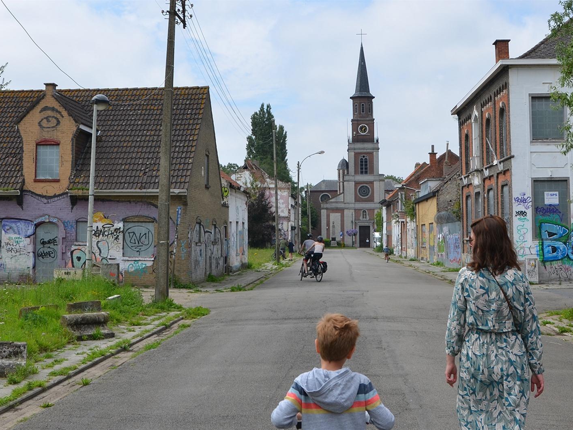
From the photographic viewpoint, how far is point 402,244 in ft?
200

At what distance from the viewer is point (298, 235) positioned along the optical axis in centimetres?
6680

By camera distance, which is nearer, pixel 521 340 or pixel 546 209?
pixel 521 340

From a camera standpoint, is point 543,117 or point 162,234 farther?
point 543,117

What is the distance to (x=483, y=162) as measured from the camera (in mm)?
29345

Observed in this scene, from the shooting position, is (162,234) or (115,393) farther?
(162,234)

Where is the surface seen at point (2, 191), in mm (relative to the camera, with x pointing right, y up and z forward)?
(-10047, 838, 22531)

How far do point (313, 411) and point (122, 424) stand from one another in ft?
10.6

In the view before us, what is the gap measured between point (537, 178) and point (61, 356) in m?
20.0

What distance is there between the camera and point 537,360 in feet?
13.5

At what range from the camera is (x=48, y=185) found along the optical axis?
22902 mm

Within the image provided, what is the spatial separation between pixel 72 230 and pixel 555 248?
58.6 ft

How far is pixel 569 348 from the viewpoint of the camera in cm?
1030

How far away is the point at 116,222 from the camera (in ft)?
73.1

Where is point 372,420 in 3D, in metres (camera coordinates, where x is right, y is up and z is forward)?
(0.47, -1.13, 3.49)

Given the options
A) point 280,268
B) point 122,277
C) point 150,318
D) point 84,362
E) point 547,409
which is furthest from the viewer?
point 280,268

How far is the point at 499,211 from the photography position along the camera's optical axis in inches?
1039

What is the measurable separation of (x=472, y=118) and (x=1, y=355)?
26884 millimetres

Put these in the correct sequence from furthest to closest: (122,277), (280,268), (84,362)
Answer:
1. (280,268)
2. (122,277)
3. (84,362)

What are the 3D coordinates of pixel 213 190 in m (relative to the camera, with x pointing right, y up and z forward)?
(-3.07, 1.05, 26.59)

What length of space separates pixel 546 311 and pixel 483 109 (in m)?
15.9

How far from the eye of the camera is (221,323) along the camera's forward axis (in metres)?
12.8

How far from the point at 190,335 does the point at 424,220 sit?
1493 inches
